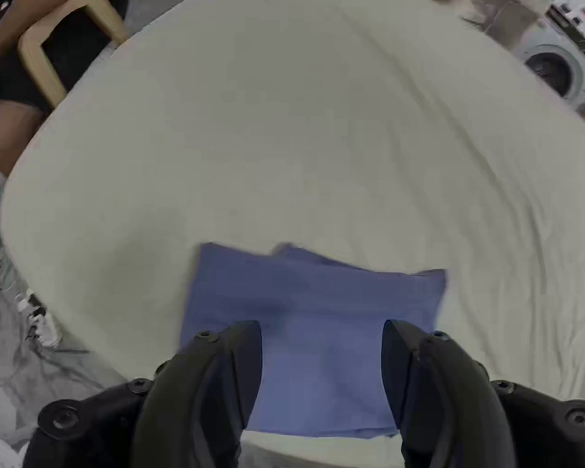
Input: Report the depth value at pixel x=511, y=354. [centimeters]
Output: around 24.2 cm
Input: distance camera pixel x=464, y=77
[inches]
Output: around 15.4 in
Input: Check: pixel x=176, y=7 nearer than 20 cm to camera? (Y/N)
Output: N
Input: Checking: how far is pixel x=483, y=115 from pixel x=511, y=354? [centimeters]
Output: around 41.3 cm
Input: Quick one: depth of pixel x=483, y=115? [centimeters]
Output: around 36.2 cm
